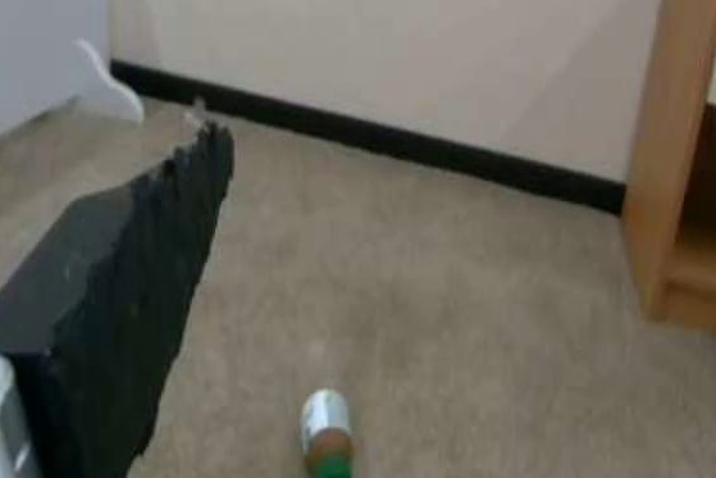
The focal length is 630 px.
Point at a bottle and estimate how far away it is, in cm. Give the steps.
Pixel: (324, 447)
Edges: (303, 454), (354, 449)
Size in pixels = sqrt((354 - 303)^2 + (454 - 449)^2) = 51 px
Real size: about 5.1 cm
Distance from the camera = focal length * real size / size in pixels = 630 * 5.1 / 51 = 63.0 cm
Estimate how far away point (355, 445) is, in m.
0.69
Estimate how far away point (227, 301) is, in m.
0.85
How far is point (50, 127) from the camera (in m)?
1.16
